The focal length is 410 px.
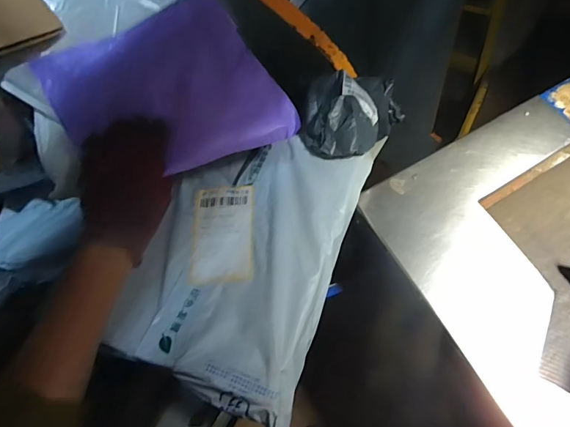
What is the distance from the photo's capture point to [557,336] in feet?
1.689

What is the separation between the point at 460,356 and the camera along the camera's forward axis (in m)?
0.517

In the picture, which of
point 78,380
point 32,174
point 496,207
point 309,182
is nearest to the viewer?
point 78,380

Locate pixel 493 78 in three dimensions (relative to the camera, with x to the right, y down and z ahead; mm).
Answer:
(916, -596, 1628)

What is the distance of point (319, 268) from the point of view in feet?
1.655

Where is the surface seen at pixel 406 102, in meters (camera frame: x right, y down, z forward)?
(0.498, -0.452, 1.572)

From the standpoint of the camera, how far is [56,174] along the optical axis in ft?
1.832

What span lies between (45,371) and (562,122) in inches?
29.62

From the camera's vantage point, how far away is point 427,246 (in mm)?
568

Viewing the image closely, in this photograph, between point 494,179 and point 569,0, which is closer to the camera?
point 494,179

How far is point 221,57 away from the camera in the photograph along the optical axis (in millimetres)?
529

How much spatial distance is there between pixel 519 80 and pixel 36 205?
5.939 feet

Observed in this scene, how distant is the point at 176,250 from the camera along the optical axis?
1.764 ft

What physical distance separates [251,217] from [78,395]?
0.246 m

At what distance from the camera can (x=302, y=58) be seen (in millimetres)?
634

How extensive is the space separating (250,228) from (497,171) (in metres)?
0.386

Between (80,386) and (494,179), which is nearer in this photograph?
(80,386)

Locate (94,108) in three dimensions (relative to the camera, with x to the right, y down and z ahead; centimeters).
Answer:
(-22.0, -12.8, 51.7)

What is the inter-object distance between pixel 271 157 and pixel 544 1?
1.592m

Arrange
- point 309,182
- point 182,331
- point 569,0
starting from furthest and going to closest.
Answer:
point 569,0, point 309,182, point 182,331

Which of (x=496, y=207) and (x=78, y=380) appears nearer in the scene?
(x=78, y=380)

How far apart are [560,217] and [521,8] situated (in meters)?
1.325

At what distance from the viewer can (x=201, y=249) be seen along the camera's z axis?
0.537 metres
